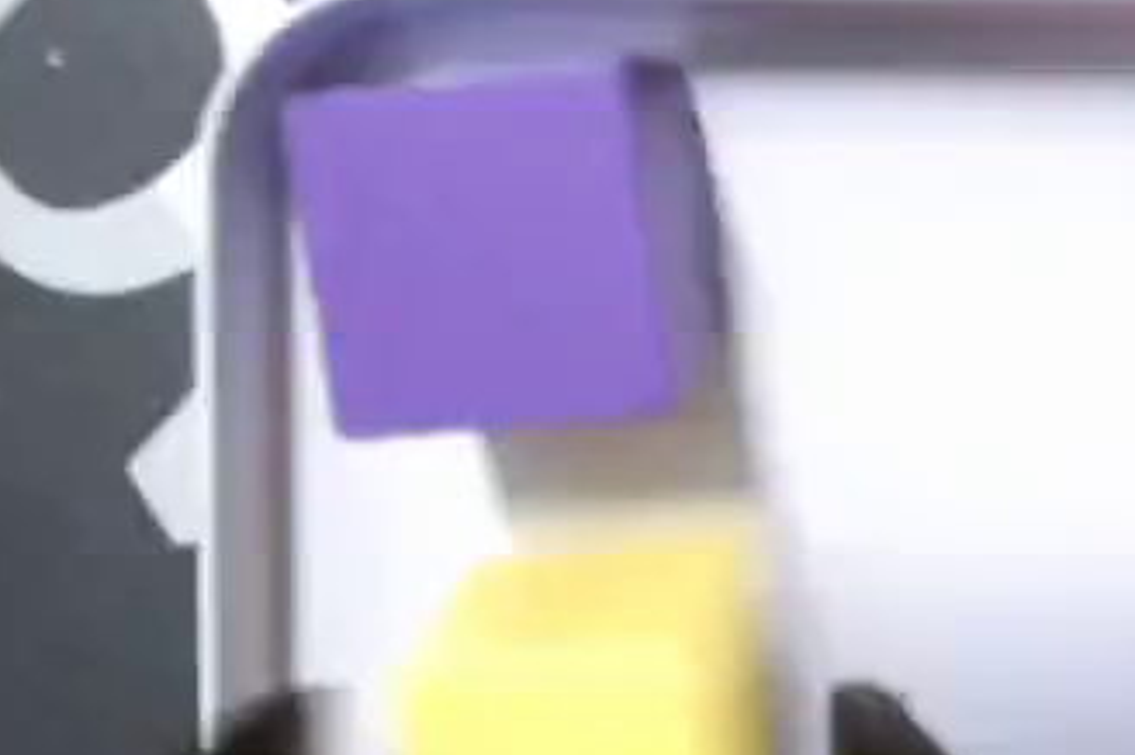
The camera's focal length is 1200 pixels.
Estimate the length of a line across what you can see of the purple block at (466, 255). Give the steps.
Physical size ≈ 3.8 cm
Edge pixels: (313, 274), (711, 226)
Size in the image = √((711 − 313)² + (274 − 226)²) = 401 px
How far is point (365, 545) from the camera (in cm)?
13.6
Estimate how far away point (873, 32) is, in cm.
12.4
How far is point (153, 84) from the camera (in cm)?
13.6
